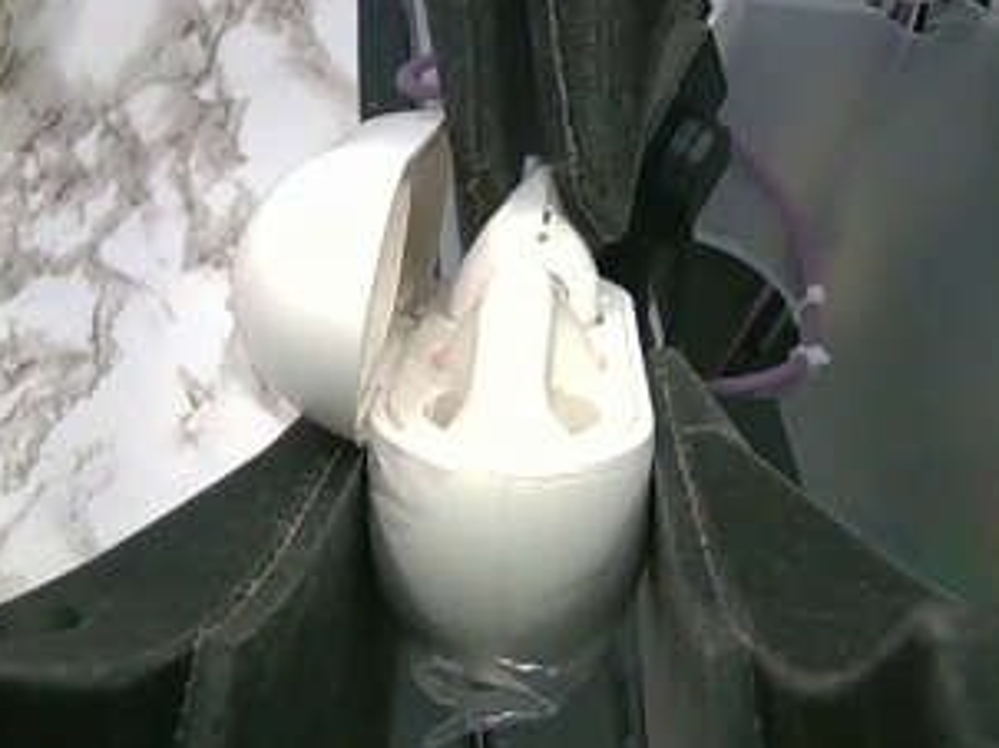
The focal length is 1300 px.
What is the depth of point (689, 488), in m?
0.101
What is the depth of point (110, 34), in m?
0.608
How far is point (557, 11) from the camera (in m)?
0.131
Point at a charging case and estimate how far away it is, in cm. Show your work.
Position in the image: (491, 388)
Endpoints: (336, 147), (611, 627)
Size in pixels = sqrt((611 - 336)^2 + (627 - 147)^2) = 553 px
True size ≈ 4.6 cm
Distance = focal length * true size / size in pixels = 1300 * 4.6 / 553 = 10.8 cm
